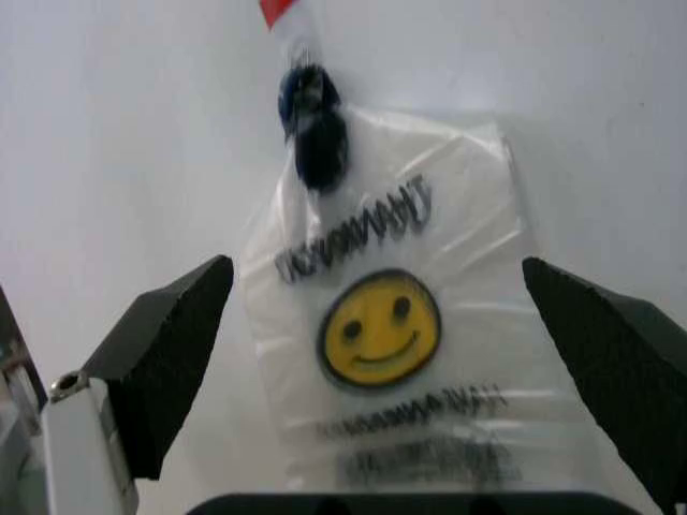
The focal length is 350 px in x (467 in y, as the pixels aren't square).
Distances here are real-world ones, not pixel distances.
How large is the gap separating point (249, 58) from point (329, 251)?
0.610 ft

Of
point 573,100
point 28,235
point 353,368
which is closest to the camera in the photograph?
point 573,100

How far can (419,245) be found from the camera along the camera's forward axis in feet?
1.126

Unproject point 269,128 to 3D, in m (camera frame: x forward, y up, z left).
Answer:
(0.400, 0.114, 0.080)

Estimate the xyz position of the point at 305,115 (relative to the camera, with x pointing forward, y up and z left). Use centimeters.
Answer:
(34.0, 10.6, 3.3)

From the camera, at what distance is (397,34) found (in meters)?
0.326

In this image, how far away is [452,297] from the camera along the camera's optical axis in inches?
13.43

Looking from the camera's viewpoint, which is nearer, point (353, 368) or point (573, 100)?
point (573, 100)

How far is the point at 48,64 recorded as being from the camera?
0.524 m

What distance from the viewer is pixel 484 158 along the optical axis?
0.996 ft

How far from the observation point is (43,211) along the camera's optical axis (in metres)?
0.615

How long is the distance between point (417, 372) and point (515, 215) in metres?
0.154

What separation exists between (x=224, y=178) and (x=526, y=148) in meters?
0.337

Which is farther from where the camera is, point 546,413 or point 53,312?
point 53,312

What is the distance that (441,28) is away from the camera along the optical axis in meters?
0.310

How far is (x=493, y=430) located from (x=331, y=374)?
18.1cm

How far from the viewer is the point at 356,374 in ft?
1.311

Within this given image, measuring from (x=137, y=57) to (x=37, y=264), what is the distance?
42.8 centimetres

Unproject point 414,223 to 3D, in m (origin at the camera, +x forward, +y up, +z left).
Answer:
(0.341, 0.027, -0.073)

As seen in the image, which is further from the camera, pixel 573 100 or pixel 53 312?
pixel 53 312

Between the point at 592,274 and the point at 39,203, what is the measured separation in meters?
0.819

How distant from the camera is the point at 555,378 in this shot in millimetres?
321

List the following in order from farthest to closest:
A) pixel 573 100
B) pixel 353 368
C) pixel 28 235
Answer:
pixel 28 235 > pixel 353 368 > pixel 573 100
